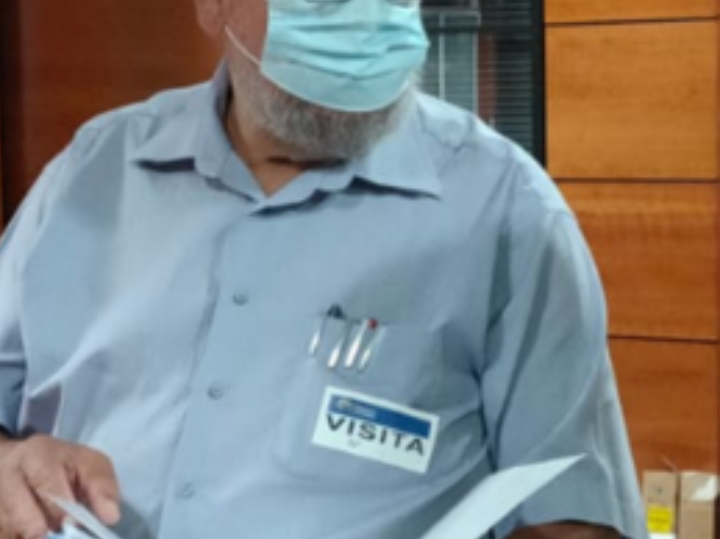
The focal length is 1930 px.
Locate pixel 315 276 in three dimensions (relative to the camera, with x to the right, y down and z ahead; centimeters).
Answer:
(-4, 1, 185)

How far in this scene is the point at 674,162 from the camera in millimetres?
5535

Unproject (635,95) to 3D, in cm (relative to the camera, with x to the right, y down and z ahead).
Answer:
(80, -50, 559)

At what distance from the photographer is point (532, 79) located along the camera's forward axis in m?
5.76

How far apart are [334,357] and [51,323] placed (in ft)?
1.02

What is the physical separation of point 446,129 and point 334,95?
12 centimetres

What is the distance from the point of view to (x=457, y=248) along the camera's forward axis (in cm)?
183

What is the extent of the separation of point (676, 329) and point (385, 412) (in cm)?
391

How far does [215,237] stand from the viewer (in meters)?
1.88

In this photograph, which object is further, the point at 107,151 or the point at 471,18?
the point at 471,18

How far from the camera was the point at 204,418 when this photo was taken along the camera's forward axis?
5.96 feet

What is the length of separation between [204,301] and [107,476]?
22cm

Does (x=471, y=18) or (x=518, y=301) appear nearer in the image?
(x=518, y=301)

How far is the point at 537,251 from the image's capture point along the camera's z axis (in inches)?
71.9

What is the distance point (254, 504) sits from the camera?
179 cm

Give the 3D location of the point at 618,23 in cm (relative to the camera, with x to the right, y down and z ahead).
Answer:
(75, -71, 560)

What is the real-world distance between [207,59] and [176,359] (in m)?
1.19

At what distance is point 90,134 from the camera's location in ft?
6.65

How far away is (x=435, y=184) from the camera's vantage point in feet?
6.11

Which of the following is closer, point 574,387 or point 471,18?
point 574,387

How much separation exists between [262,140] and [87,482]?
1.38ft
